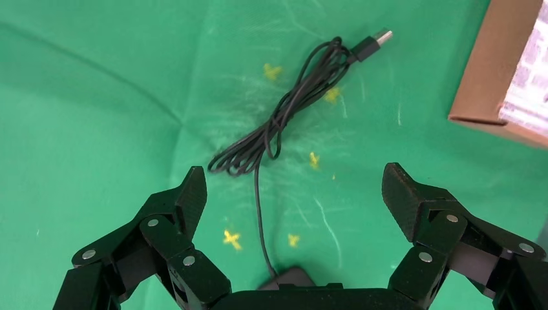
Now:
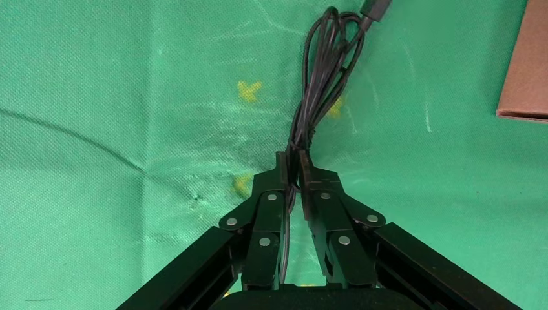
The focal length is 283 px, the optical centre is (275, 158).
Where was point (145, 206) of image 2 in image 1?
[177, 151]
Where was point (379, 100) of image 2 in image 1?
[366, 94]
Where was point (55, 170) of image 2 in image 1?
[112, 112]
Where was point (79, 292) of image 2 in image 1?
[111, 216]
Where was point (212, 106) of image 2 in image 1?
[242, 79]
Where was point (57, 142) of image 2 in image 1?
[118, 89]
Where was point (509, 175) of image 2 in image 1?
[453, 166]
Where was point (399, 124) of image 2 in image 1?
[378, 115]
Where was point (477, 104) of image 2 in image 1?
[435, 109]
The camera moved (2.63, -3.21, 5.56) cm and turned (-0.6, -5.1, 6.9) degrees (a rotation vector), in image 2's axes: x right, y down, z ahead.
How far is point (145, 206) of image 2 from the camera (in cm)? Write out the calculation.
Match in image 1: (177, 151)
Lens distortion: small
Without the rotation = (177, 151) rotated by (0.6, 5.1, -6.9) degrees = (204, 158)
Disparity in x = 204 - 145 = 59 px
Pixels from centre = 204 - 275 = -71 px
Depth = (focal length · move right - pixels from centre · move ahead) / disparity = (283 · 2.63 - (-71) · 5.56) / 59 = (744.29 - (-394.76)) / 59 = 1139.05 / 59 = 19.3 cm
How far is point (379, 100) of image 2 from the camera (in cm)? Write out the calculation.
Match in image 1: (366, 94)
Lens distortion: small
Without the rotation = (366, 94) rotated by (0.6, 5.1, -6.9) degrees = (386, 76)
Disparity in y = 76 - 100 = -24 px
Pixels from centre = 76 - 158 = -82 px
Depth = (focal length · move down - pixels from centre · move ahead) / disparity = (283 · (-3.21) - (-82) · 5.56) / (-24) = (-908.43 - (-455.92)) / (-24) = -452.51 / (-24) = 18.9 cm
